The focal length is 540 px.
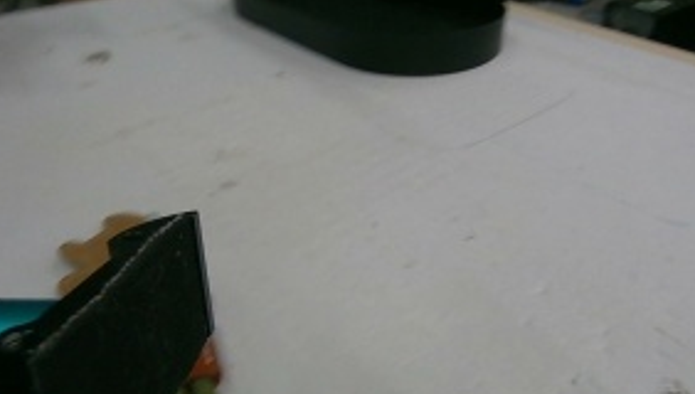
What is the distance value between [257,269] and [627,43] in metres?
0.371

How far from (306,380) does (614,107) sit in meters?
0.268

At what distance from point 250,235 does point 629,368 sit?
0.537 ft

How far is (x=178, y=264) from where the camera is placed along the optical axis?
88mm

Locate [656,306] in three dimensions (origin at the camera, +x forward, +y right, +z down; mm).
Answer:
(193, 119, 42)

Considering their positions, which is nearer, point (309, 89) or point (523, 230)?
point (523, 230)

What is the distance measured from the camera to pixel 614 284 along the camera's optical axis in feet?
0.671

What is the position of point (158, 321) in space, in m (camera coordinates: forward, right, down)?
(0.080, -0.027, 0.018)

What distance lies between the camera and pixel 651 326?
0.186m

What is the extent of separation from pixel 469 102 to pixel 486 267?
0.160 metres

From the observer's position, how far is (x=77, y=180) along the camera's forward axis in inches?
11.64

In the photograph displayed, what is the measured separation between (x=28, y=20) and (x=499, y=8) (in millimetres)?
442

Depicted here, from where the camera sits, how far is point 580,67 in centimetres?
38.7

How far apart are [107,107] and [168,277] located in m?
0.323

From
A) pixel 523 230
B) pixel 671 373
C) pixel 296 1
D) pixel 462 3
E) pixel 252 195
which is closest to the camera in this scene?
pixel 671 373

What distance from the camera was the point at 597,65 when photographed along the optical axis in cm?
38.9

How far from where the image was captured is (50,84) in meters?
0.408

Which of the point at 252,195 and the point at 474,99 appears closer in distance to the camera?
the point at 252,195

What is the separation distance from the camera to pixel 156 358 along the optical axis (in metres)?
0.078

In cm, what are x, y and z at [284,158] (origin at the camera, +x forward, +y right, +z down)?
(30.2, -3.4, -2.1)

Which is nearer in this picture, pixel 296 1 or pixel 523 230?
pixel 523 230

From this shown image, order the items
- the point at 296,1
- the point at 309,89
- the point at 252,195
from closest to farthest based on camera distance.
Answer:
the point at 252,195, the point at 309,89, the point at 296,1

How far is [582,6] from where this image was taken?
280.7 cm
